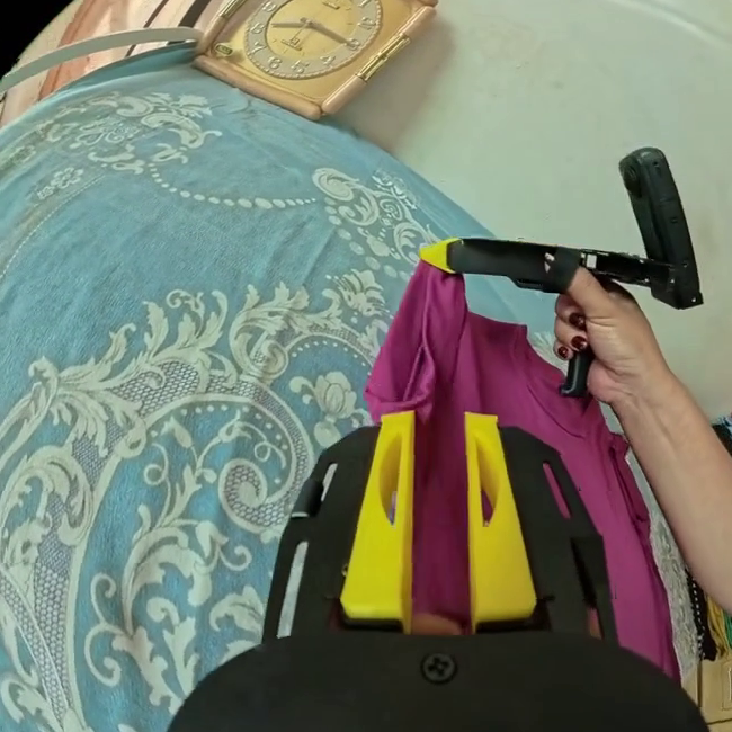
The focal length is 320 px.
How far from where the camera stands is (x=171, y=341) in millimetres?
277

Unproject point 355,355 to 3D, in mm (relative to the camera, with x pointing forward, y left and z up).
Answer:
(385, 13, 13)

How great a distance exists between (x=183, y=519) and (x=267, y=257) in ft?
1.056

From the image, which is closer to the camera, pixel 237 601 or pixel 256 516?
pixel 237 601

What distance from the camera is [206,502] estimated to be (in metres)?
0.215

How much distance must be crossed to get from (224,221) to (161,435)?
0.307 m

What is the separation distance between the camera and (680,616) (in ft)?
1.392

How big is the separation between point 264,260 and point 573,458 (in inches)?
25.65

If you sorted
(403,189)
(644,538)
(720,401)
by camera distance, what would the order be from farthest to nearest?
(720,401), (403,189), (644,538)

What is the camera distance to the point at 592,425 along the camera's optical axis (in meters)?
0.625

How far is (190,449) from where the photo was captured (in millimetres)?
233

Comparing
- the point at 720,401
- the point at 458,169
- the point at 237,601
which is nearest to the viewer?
the point at 237,601

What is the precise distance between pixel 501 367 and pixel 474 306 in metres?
0.156

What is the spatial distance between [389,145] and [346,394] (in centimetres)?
100.8

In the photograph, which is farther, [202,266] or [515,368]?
[515,368]

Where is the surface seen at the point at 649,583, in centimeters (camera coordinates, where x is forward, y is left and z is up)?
(40.9, -65.0, -49.3)

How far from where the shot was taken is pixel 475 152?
0.913m

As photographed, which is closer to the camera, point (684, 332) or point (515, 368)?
point (515, 368)

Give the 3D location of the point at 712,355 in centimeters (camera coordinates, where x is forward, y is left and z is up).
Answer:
(109.4, -194.3, 18.9)

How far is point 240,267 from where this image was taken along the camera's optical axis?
0.375m

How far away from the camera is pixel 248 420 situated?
0.889 ft

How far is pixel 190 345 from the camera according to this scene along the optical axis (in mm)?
286

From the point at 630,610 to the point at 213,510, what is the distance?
0.742 m
